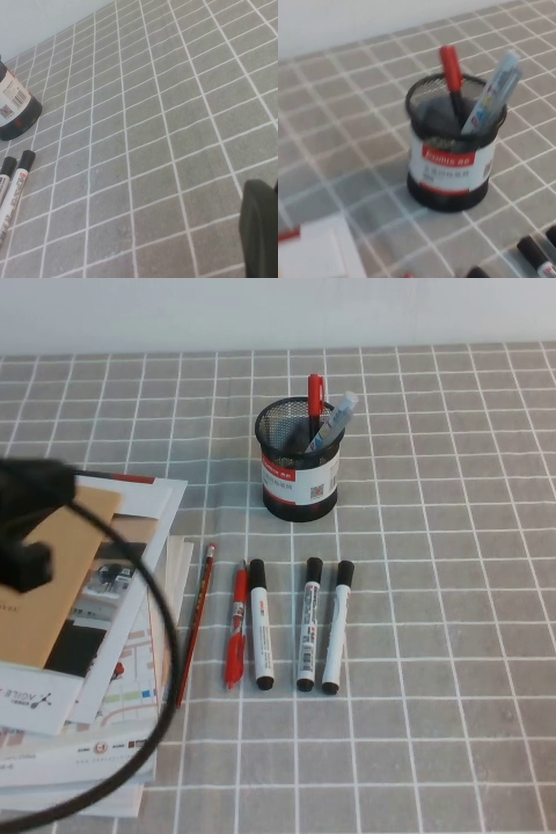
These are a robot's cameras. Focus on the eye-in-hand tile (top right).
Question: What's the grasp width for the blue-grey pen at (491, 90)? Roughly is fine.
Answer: 2 cm

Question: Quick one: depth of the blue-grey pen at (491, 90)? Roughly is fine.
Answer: 44 cm

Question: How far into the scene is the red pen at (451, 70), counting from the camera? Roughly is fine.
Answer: 45 cm

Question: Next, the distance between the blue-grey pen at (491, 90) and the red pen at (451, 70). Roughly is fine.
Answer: 4 cm

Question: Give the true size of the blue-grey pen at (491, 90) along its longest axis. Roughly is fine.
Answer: 8 cm

